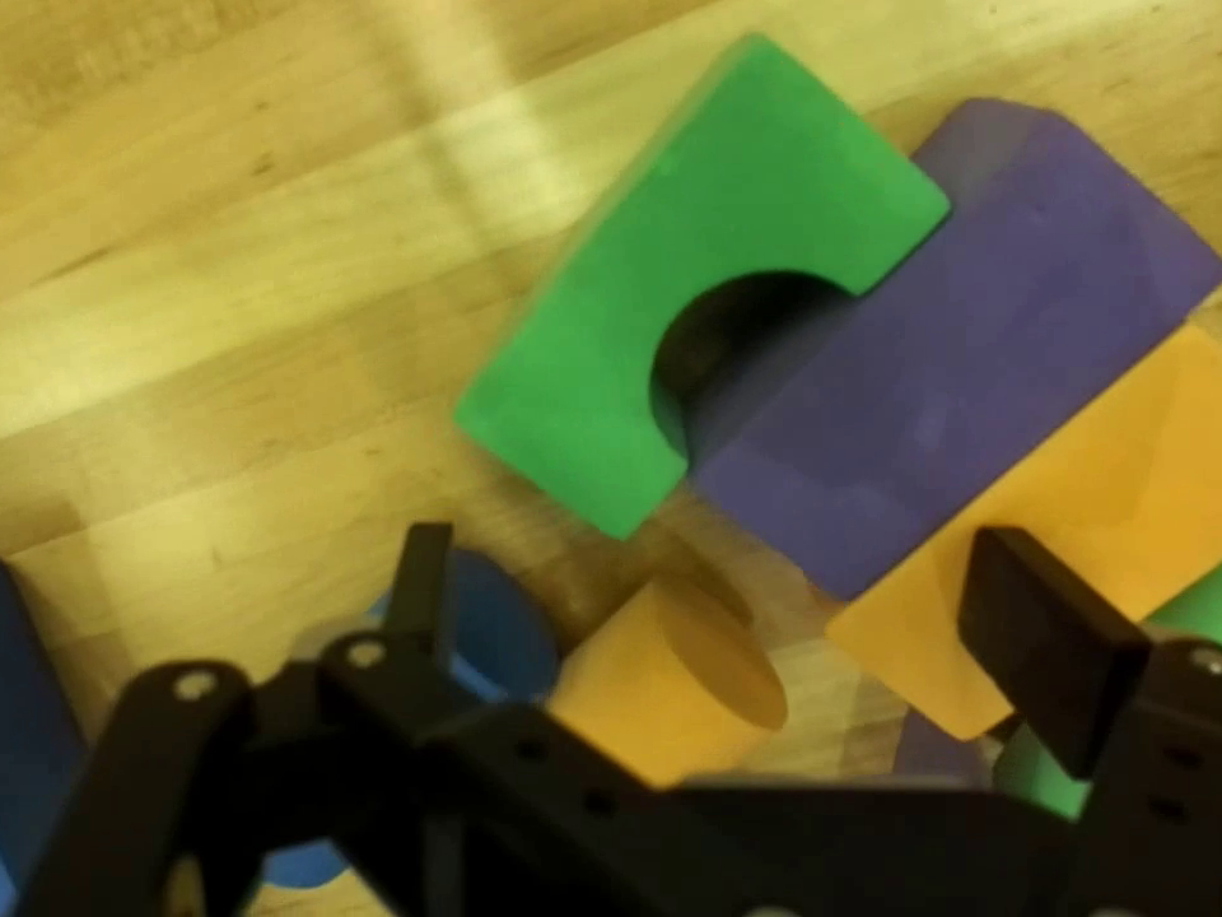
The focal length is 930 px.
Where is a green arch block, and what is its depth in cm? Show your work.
Position in the image: (704, 269)
Endpoints: (531, 480), (855, 112)
Apparent size = √((855 - 531)² + (480 - 112)²) = 490 px
Physical size ≈ 7.4 cm
Depth = focal length · physical size / apparent size = 930 · 7.4 / 490 = 14.0 cm
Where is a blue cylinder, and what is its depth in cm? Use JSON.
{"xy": [497, 636], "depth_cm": 18.9}
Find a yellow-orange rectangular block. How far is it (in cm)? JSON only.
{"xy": [1162, 470], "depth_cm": 13.9}
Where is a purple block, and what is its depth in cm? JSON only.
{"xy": [966, 357], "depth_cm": 13.9}
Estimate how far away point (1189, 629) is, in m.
0.15
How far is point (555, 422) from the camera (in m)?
0.15
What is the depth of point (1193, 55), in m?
0.16
